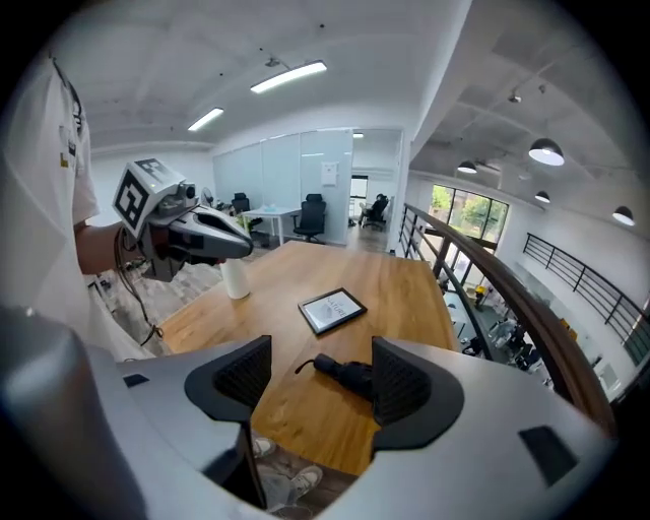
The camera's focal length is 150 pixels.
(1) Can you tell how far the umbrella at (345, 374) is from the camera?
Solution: 0.29m
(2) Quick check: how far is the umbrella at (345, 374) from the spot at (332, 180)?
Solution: 3.20m
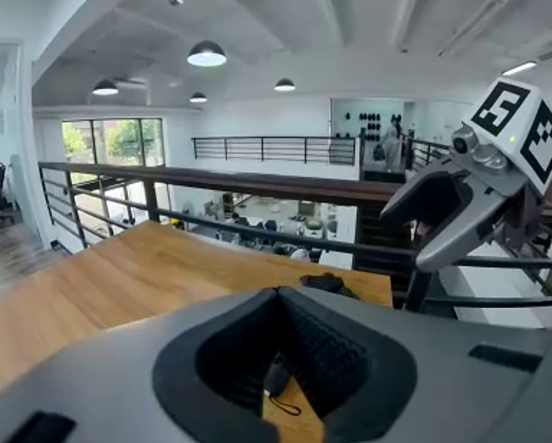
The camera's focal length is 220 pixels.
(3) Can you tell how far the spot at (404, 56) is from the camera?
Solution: 4.67m
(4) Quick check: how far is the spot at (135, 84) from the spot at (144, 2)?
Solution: 2.24m
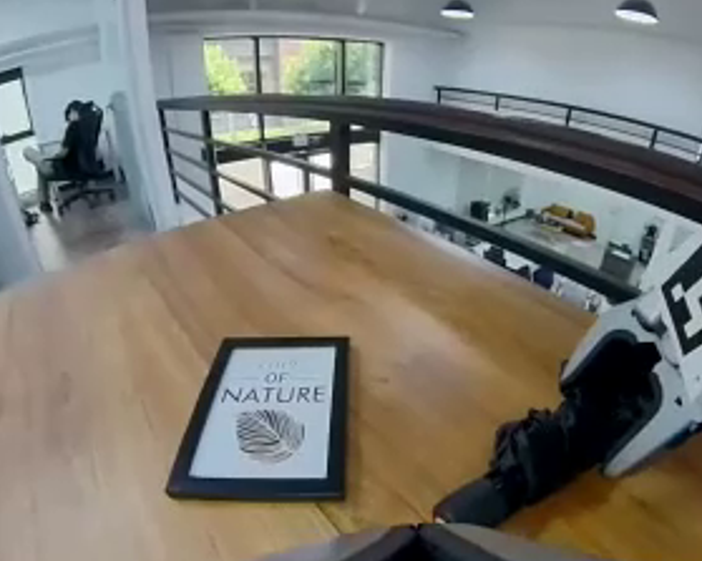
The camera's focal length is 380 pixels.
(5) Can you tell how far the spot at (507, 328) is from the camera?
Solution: 0.48m
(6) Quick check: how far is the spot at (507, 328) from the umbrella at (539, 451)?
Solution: 0.25m
